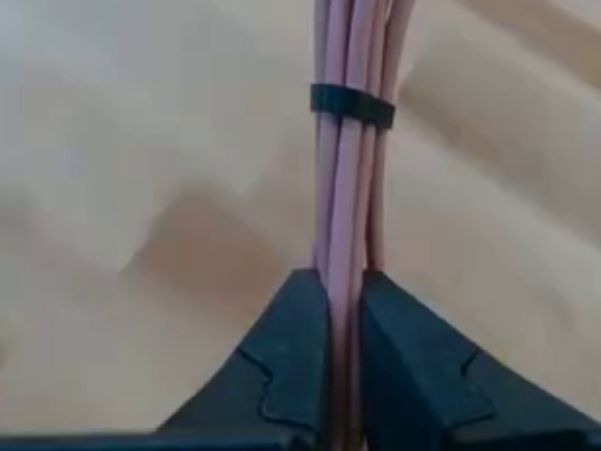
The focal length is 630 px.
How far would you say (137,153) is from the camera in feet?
0.669

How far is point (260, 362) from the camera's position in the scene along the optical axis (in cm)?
7.3

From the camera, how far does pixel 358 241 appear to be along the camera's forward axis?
3.93 inches

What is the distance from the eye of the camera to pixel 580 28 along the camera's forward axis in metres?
0.204

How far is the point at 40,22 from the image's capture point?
0.652 ft

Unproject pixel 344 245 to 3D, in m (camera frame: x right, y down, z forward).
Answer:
(0.007, 0.003, 0.099)

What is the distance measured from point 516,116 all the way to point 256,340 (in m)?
0.156

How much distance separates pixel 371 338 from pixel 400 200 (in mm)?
128

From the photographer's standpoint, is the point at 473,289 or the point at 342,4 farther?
the point at 473,289

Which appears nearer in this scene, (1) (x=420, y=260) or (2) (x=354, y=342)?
(2) (x=354, y=342)

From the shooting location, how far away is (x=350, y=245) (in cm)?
9.9

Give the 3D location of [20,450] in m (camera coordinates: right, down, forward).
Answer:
(-0.016, 0.013, 0.036)

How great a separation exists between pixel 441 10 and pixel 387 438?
0.523 feet

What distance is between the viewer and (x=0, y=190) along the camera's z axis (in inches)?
8.02

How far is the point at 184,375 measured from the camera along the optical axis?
0.694ft

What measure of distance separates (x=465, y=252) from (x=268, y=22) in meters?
0.099

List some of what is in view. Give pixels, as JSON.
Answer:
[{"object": "black tie", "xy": [352, 106]}]
